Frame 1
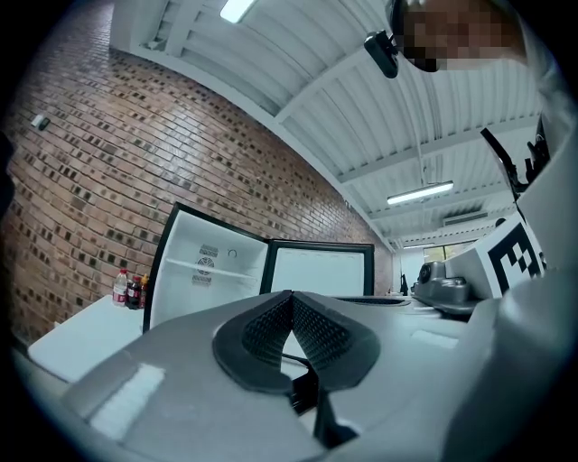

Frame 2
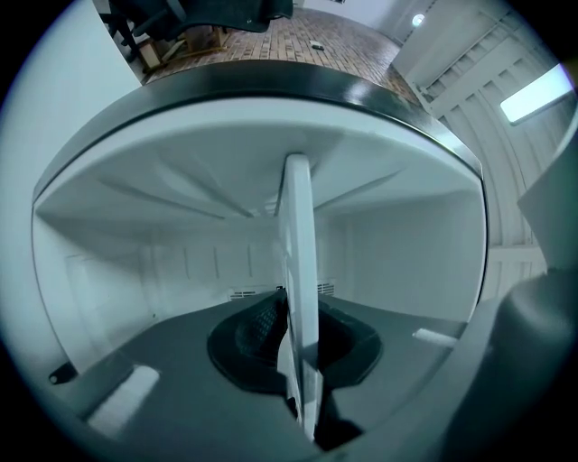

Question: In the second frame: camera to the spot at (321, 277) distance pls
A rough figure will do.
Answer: around 23 cm

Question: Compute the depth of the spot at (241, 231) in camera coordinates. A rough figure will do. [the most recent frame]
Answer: around 21 cm

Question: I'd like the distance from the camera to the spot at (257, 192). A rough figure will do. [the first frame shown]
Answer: around 105 cm

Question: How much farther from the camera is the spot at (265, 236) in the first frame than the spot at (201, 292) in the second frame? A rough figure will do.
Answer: 82 cm

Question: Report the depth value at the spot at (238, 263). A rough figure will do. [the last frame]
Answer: around 22 cm

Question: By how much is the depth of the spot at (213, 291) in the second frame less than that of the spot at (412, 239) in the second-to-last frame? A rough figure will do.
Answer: 375 cm

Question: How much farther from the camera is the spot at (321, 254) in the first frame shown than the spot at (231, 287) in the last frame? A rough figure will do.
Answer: 28 cm

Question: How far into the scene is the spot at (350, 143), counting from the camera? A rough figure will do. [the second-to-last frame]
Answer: around 170 cm

